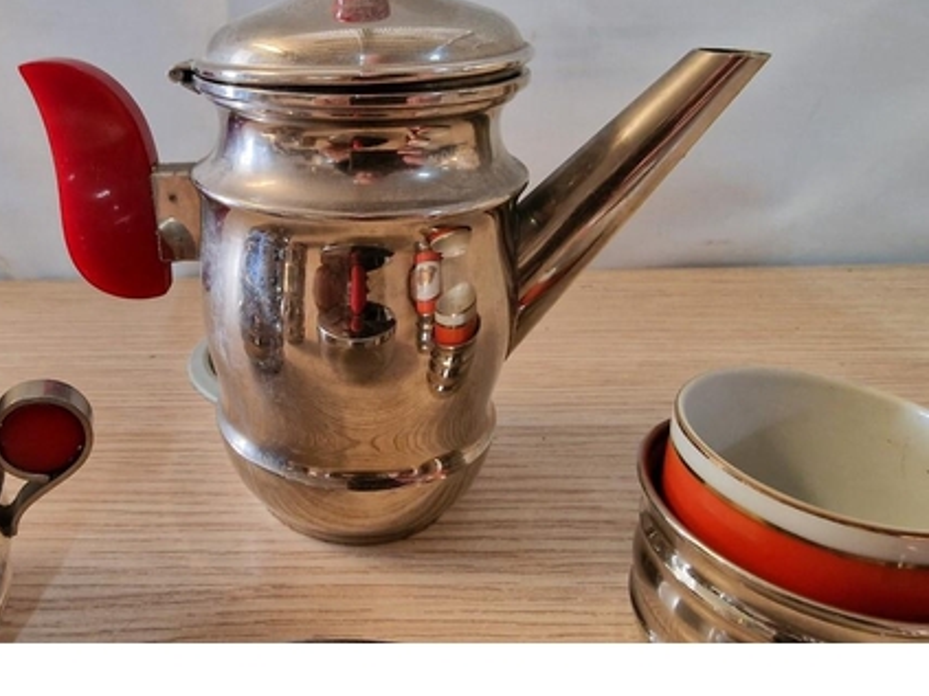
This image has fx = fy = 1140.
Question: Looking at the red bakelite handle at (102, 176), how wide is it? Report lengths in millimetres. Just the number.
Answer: 32

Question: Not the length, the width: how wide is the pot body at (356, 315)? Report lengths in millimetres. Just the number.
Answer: 84

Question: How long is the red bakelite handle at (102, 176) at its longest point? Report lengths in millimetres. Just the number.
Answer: 76

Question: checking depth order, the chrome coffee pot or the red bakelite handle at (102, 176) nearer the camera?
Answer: chrome coffee pot

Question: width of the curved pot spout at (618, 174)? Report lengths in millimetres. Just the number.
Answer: 25

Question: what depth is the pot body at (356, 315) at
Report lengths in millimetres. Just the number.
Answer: 311

